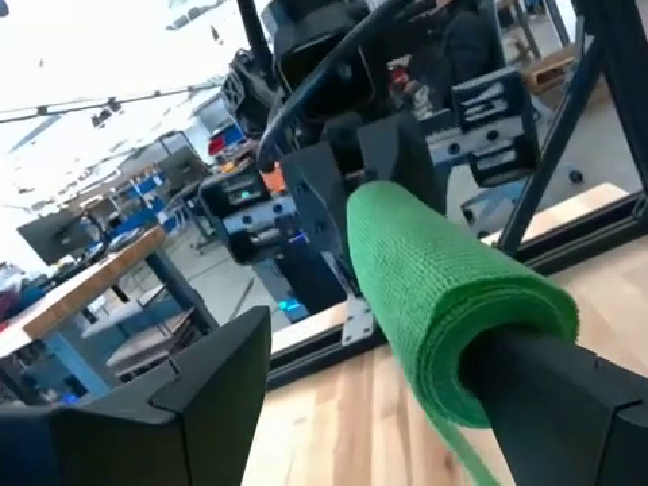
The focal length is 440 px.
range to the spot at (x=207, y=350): 0.078 metres
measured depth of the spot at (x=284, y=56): 0.223 metres
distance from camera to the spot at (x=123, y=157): 5.138 metres
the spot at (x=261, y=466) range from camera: 0.529 metres
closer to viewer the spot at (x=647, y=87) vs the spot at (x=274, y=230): the spot at (x=274, y=230)
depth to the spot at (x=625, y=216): 0.540 metres
